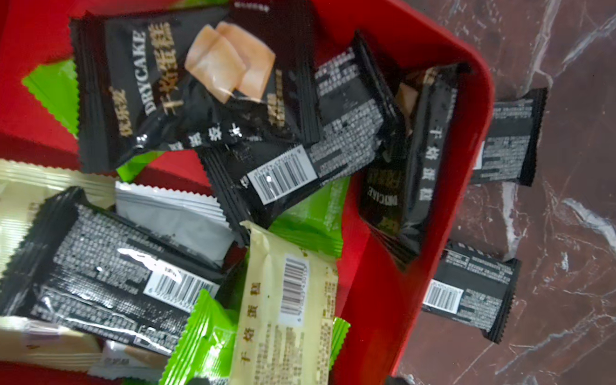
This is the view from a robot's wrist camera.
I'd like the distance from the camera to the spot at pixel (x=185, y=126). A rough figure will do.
It's roughly 12 cm from the lens.
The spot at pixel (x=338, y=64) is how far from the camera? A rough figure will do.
About 13 cm from the camera.
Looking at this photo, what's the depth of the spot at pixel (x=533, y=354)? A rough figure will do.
It's 24 cm away.
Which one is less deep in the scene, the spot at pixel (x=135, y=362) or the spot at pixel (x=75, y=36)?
The spot at pixel (x=75, y=36) is closer to the camera.
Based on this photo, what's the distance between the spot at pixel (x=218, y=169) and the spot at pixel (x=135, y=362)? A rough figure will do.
Close to 9 cm.
